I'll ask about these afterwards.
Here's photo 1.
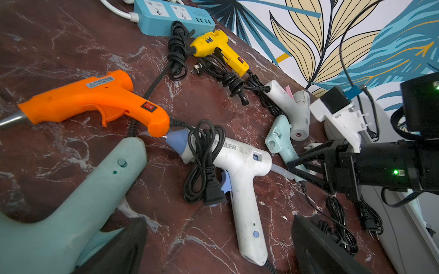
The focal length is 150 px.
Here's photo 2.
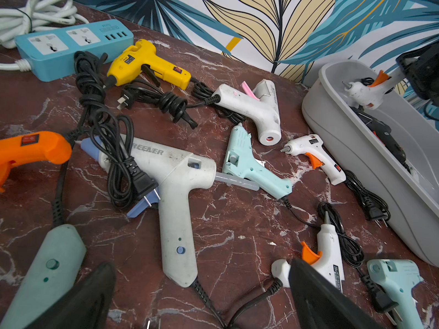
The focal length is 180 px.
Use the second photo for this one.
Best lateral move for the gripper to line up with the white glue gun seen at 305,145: right.
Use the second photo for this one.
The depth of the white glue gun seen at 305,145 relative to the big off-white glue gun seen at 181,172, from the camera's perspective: farther.
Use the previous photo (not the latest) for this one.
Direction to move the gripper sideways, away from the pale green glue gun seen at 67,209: right.
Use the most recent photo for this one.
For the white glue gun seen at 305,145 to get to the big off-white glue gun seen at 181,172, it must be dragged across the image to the left.
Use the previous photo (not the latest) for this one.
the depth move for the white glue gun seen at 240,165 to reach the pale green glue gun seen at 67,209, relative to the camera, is closer
